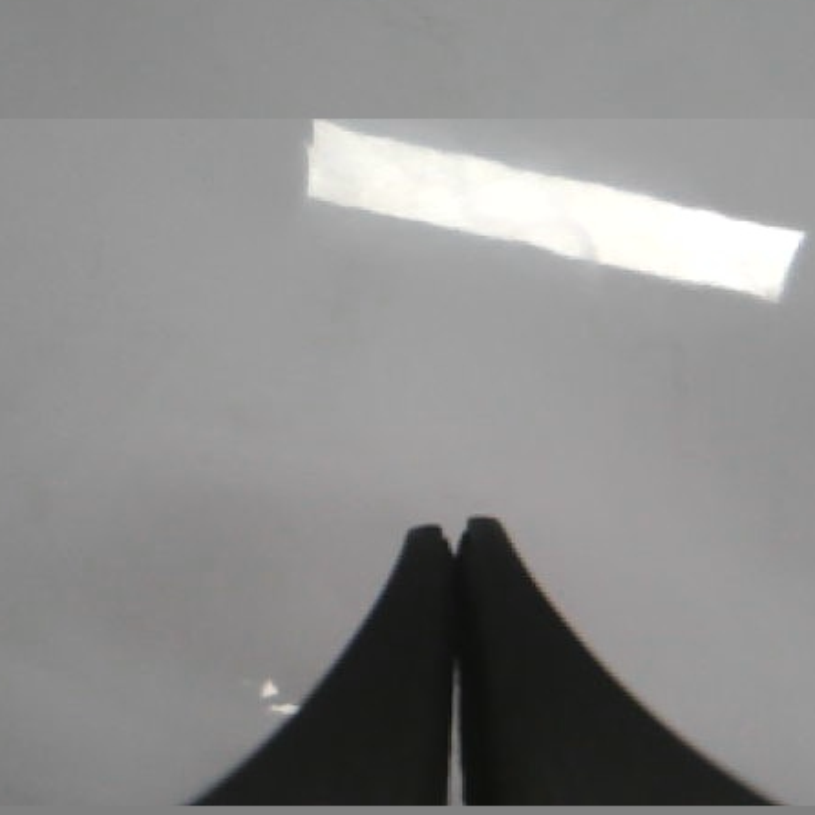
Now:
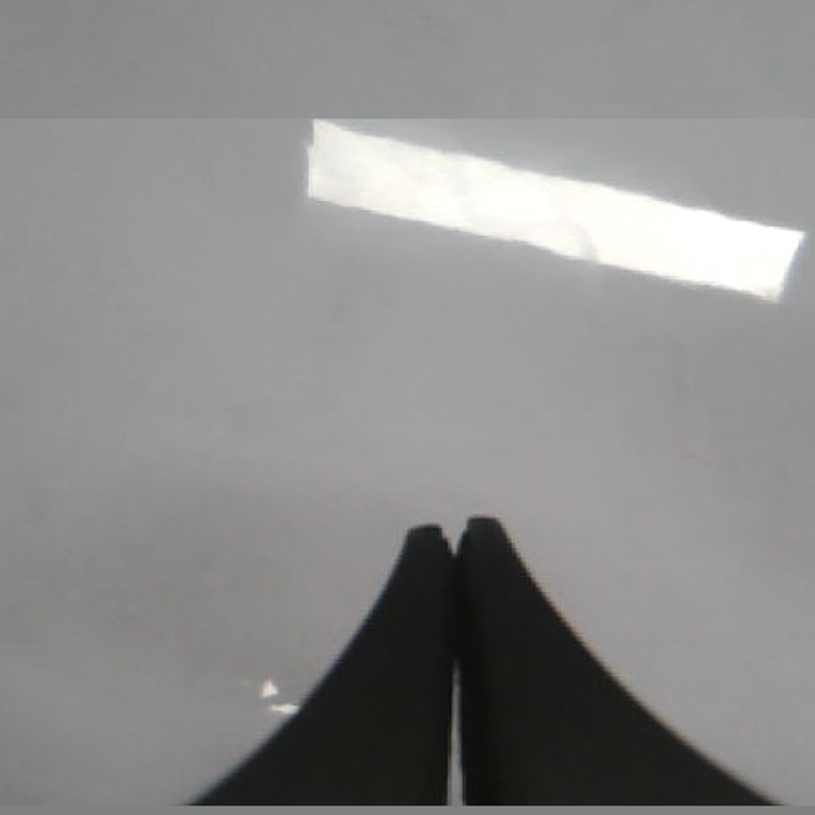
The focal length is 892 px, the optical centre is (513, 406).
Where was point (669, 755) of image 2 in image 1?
on the gripper
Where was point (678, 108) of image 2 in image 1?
[725, 127]
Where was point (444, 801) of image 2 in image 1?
on the gripper
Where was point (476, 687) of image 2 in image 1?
on the gripper
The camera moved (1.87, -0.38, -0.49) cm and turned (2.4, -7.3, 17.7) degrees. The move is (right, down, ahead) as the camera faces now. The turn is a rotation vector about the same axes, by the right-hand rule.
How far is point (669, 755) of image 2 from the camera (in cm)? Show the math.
Match in image 1: it moves with the camera, so can't triangulate
Estimated depth ≈ 7.5 cm
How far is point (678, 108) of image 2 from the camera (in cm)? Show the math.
Match in image 1: (725, 127)
Lens distortion: small
Corrected for the turn = (725, 127) rotated by (-2.4, 7.3, -17.7) degrees = (751, 89)
Shift in x = 751 - 678 = 73 px
Pixels from centre = 751 - 513 = 238 px
Depth = (focal length · move right - pixels from centre · move ahead) / shift = (892 · 1.87 - 238 · (-0.49)) / 73 = (1668.04 - (-116.62)) / 73 = 1784.66 / 73 = 24.4 cm
